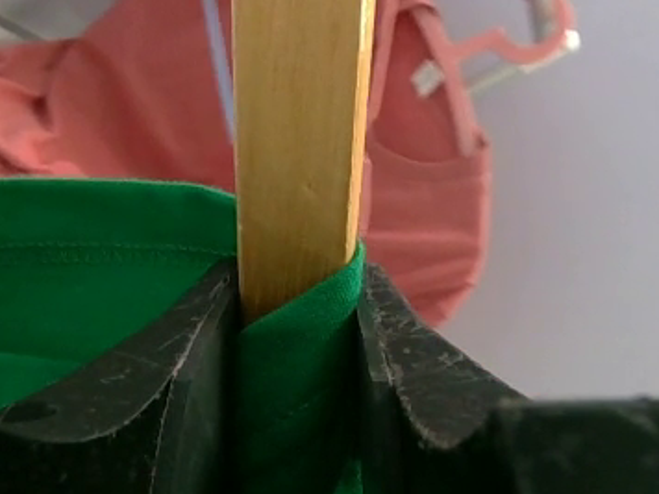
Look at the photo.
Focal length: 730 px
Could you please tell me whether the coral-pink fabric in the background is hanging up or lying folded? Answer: Hanging up
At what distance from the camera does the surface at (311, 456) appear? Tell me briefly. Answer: The range from the camera to the surface at (311, 456) is 12.2 cm.
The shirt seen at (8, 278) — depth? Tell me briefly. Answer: In camera coordinates, the shirt seen at (8, 278) has a depth of 16.3 cm.
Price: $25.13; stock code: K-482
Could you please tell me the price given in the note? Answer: The price given is $25.13.
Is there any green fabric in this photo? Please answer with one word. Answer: Yes
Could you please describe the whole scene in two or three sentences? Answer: A dark gripper is in the foreground, with green fabric and a flat, light wooden piece between its jaws. Behind it, blurry coral-pink fabric hangs in front of a plain greyish surface.
